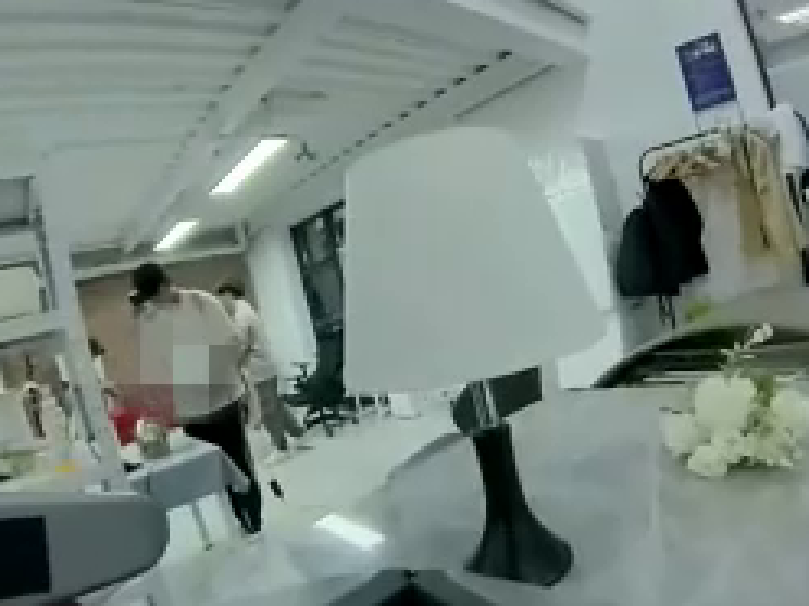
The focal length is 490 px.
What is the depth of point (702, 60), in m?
2.565
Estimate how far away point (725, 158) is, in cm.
248.2
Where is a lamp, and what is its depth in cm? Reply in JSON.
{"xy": [464, 288], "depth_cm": 32.5}
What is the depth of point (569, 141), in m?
3.081
